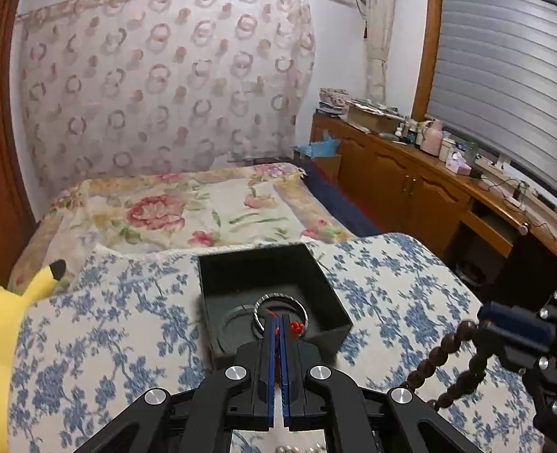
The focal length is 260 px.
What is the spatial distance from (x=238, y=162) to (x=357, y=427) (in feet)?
7.17

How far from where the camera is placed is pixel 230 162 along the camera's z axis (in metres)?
2.10

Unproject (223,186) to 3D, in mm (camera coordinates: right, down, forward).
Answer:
(-260, -193, 1204)

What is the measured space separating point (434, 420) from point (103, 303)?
0.34m

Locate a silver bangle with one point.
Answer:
(281,302)

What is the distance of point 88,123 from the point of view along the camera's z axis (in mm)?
1396

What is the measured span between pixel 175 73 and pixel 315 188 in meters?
1.32

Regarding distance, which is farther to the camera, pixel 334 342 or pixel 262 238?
pixel 262 238

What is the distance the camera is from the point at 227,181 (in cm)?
125.0

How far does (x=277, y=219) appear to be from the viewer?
1.00 m

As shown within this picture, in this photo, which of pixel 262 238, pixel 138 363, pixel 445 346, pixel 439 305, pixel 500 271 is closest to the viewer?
pixel 445 346

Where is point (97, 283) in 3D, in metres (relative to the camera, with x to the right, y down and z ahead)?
(-0.456, 0.129, 0.523)

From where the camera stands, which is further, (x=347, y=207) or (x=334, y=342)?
(x=347, y=207)

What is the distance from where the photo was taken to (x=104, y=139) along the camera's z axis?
4.997ft

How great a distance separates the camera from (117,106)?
1451 mm

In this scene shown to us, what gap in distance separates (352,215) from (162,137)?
4.919ft

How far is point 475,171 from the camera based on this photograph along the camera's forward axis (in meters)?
1.23

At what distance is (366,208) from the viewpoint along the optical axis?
176.9 centimetres
